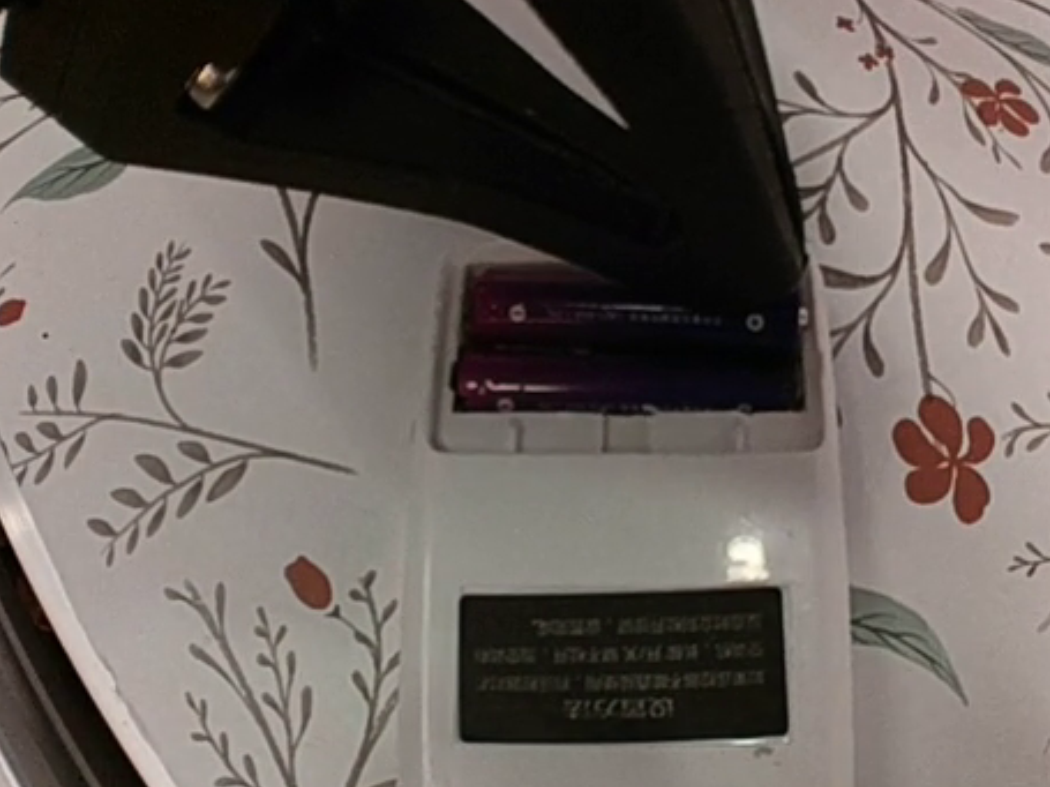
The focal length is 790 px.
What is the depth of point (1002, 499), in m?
0.108
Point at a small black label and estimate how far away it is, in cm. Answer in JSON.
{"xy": [610, 668], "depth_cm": 8.5}
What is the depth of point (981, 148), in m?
0.126
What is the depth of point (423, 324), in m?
0.117
